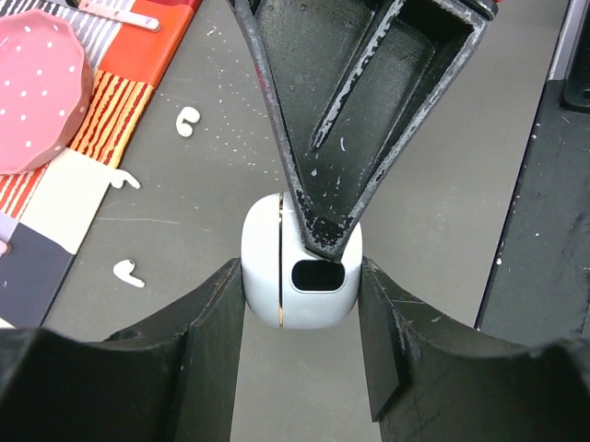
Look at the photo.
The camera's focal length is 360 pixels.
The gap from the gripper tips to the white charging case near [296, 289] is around 2.2 cm.
